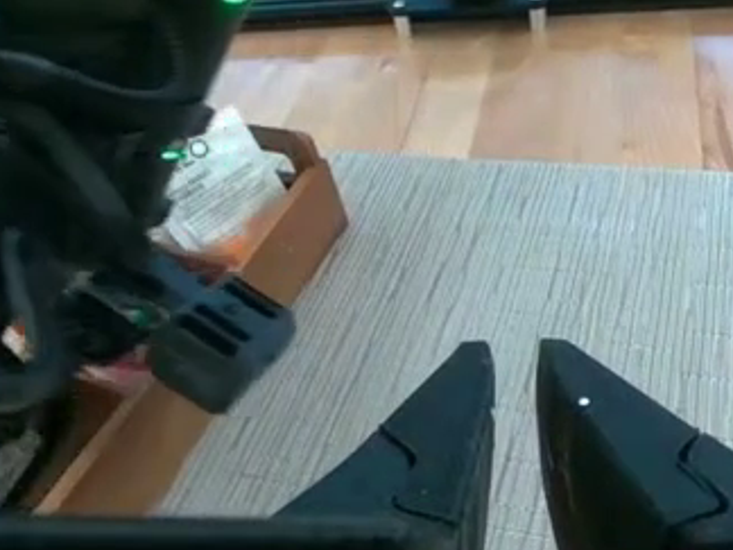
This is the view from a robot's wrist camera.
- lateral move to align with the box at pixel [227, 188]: 122 mm left
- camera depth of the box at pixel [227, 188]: 369 mm
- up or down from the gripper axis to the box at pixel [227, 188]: down
